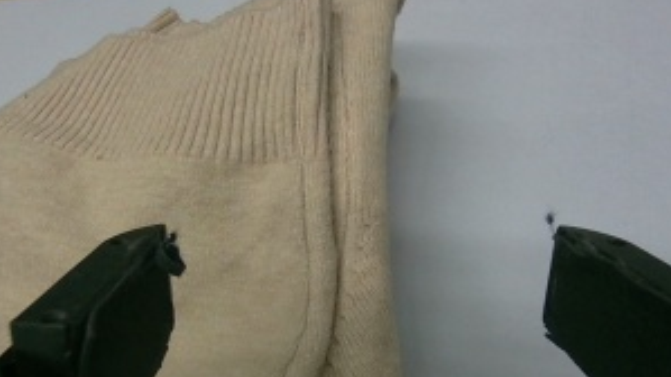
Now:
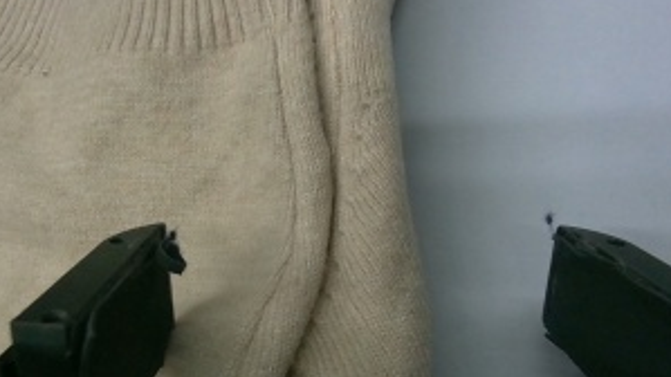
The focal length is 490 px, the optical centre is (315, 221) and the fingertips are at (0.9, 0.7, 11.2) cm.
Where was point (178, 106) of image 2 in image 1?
[217, 203]
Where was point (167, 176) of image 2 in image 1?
[200, 256]
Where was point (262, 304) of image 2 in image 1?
[285, 364]
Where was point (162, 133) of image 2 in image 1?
[201, 222]
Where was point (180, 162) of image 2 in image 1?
[213, 246]
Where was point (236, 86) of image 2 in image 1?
[267, 195]
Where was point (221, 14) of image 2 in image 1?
[260, 140]
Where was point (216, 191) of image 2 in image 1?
[240, 273]
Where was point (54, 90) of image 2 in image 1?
[108, 173]
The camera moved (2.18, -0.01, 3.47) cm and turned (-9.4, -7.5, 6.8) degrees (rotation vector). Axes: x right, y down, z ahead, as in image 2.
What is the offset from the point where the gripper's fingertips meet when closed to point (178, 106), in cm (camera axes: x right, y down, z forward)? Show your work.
Match in image 1: (217, 203)
Lens distortion: small
With the camera's turn undone = (217, 203) rotated by (9.4, 7.5, -6.8) degrees = (275, 130)
Disparity in x = 275 - 178 = 97 px
Pixels from centre = 275 - 315 = -40 px
Depth = (focal length * move right - pixels from centre * move ahead) / disparity = (490 * 2.18 - (-40) * 3.47) / 97 = (1068.2 - (-138.8)) / 97 = 1207 / 97 = 12.4 cm
Right of the camera = (x - centre x) * depth / focal length = (178 - 315) * 12.4 / 490 = -3.5 cm
Down from the camera = (y - centre y) * depth / focal length = (106 - 221) * 12.4 / 490 = -2.9 cm
From the fingertips = (right, down, depth) - fingertips = (-3.5, -2.9, 12.4) - (0.9, 0.7, 11.2) = (-4.4, -3.6, 1.2) cm
Between the fingers? no
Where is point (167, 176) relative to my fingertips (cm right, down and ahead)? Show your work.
Match in image 1: (200, 256)
Lens distortion: small
With the camera's turn undone = (200, 256) rotated by (9.4, 7.5, -6.8) degrees = (266, 185)
Disparity in x = 266 - 167 = 99 px
Pixels from centre = 266 - 315 = -49 px
Depth = (focal length * move right - pixels from centre * move ahead) / disparity = (490 * 2.18 - (-49) * 3.47) / 99 = (1068.2 - (-170.03)) / 99 = 1238.23 / 99 = 12.5 cm
Right of the camera = (x - centre x) * depth / focal length = (167 - 315) * 12.5 / 490 = -3.8 cm
Down from the camera = (y - centre y) * depth / focal length = (176 - 221) * 12.5 / 490 = -1.1 cm
From the fingertips = (right, down, depth) - fingertips = (-3.8, -1.1, 12.5) - (0.9, 0.7, 11.2) = (-4.7, -1.8, 1.3) cm
Between the fingers? no
